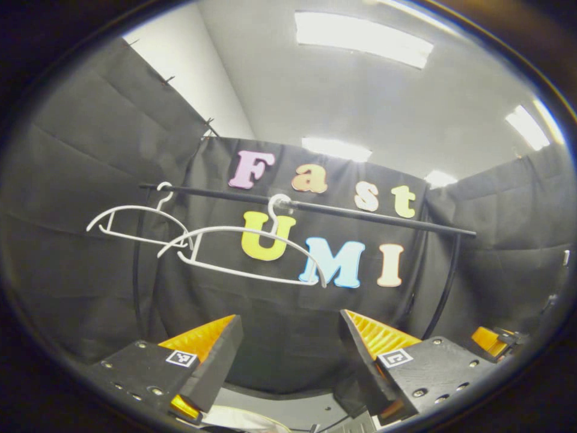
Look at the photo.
Prompt: Give me the range from the camera to the spot at (407,103). Answer in metres. Just the number.
Response: 1.67

Prompt: Say the depth of the black rail seen at (326,209). Answer in metres. Just the number.
Response: 0.39

Prompt: What is the distance between the black rail seen at (326,209) and the spot at (407,103), measured point to point, in metres? Just the number.
Response: 2.49

